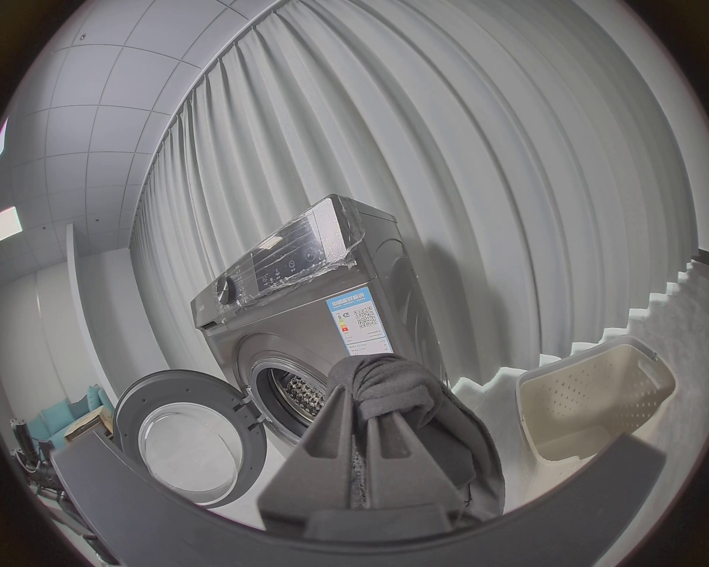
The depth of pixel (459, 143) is 57 cm.
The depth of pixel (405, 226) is 75 cm.
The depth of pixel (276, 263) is 29 cm.
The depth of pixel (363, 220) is 28 cm.
